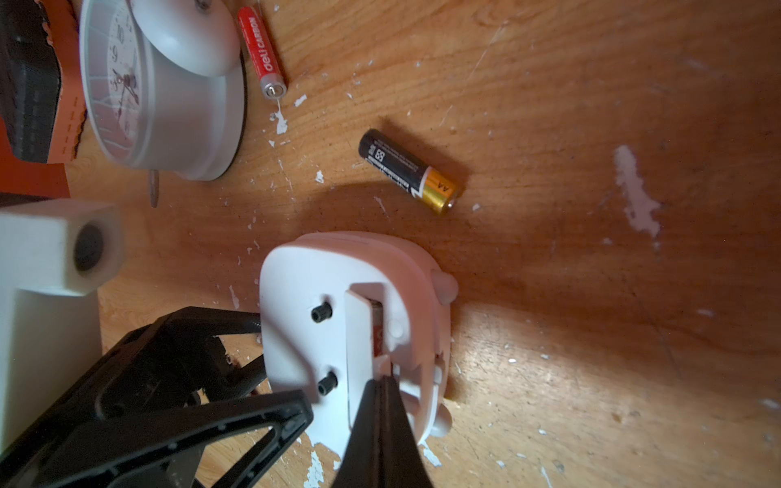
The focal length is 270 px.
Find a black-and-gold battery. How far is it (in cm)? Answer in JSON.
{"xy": [408, 171], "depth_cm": 11.4}
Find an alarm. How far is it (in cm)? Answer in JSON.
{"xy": [321, 274], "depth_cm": 11.0}
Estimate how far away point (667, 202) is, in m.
0.084
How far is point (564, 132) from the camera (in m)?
0.095
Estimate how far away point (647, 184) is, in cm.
8.6
